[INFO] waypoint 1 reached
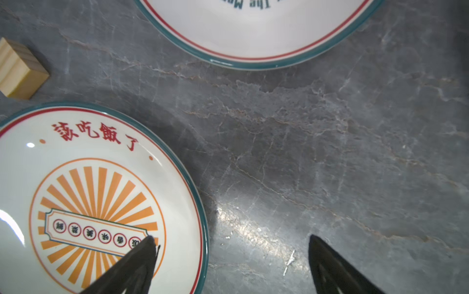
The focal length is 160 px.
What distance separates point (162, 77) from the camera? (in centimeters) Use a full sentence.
Seen from the camera, point (162, 77) lies at a depth of 13.5 cm.
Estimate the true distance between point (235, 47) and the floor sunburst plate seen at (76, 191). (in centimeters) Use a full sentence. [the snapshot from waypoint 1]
The Euclidean distance from point (235, 47) to the floor sunburst plate seen at (76, 191) measures 17.6 cm.
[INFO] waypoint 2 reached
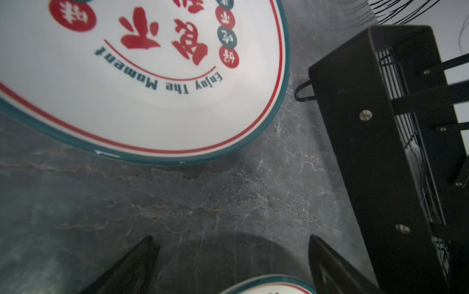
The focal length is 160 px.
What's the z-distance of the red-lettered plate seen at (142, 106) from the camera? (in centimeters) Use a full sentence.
In this image, the depth of the red-lettered plate seen at (142, 106) is roughly 9.6 cm.
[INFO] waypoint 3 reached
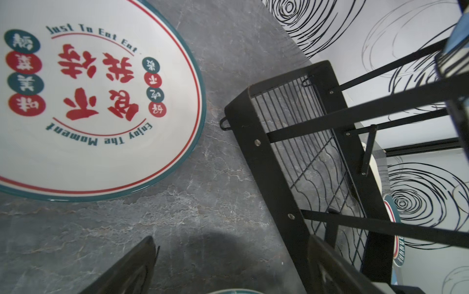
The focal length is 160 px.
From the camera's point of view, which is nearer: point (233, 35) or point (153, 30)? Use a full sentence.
Of the two, point (233, 35) and point (153, 30), the one nearest the camera is point (153, 30).
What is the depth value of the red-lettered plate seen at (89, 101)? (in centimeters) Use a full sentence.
Seen from the camera, the red-lettered plate seen at (89, 101) lies at a depth of 15.1 cm.
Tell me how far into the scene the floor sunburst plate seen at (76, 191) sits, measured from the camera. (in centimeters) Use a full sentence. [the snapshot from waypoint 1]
From where the picture was taken, the floor sunburst plate seen at (76, 191) is about 14.5 cm away.
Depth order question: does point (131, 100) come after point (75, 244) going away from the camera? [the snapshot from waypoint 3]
yes
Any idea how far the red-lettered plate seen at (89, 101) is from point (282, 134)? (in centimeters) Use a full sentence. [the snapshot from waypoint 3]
The distance separating the red-lettered plate seen at (89, 101) and point (282, 134) is roughly 18.6 cm.
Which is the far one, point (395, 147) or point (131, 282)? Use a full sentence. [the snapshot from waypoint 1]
Of point (395, 147) and point (131, 282), the camera is farther from point (395, 147).
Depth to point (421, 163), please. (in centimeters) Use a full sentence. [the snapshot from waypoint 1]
The distance between the lens and point (421, 163) is 13.4 cm.
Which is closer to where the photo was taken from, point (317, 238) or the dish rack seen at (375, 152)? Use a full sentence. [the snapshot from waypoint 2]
Comparing point (317, 238) and the dish rack seen at (375, 152), the smaller distance from the camera belongs to point (317, 238).
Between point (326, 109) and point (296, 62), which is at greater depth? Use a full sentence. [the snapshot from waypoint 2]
As for point (326, 109) and point (296, 62), the farther away is point (296, 62).
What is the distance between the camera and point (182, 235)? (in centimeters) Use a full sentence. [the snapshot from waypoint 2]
The distance from the camera to point (182, 235) is 10.6 cm.
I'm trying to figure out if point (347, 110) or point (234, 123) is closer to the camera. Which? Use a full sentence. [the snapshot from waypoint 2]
Depth-wise, of point (347, 110) and point (234, 123), the nearer is point (234, 123).
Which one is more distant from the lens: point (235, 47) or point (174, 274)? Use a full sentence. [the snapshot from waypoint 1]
Between point (235, 47) and point (174, 274), the greater distance from the camera belongs to point (174, 274).
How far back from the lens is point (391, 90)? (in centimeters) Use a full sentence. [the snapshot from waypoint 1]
The image puts point (391, 90) at a depth of 12.8 cm.
